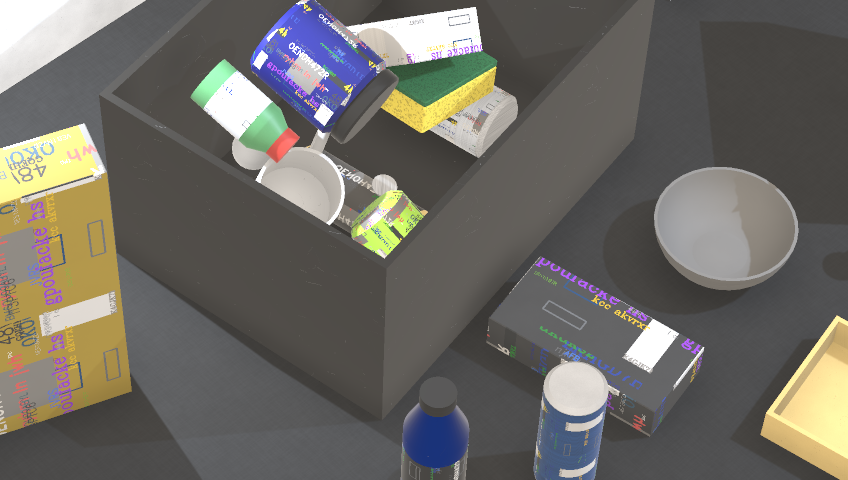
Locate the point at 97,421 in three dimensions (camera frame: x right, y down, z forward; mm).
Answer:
(-282, 157, 2143)

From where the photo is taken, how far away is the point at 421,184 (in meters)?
2.309

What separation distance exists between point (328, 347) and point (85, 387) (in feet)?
0.693

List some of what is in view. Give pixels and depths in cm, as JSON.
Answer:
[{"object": "bottle", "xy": [244, 111], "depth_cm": 211.6}, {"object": "can", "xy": [570, 422], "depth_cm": 201.5}]

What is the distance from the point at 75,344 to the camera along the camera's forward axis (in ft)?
6.810

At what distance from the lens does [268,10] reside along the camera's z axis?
7.376 feet

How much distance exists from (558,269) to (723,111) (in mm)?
281

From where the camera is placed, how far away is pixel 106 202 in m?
1.949

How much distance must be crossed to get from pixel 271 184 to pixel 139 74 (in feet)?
0.609

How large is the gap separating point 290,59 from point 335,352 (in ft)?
0.830

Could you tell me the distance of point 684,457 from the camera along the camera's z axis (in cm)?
213.9

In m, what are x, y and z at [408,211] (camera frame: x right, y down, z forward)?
(-0.013, -0.025, 2.160)

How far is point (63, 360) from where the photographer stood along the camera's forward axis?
2086mm

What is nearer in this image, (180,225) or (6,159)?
(6,159)

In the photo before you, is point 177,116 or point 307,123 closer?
point 177,116

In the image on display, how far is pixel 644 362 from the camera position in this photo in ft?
7.054

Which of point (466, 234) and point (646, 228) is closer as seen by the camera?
point (466, 234)

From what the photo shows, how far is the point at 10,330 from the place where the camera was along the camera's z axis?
2024 mm
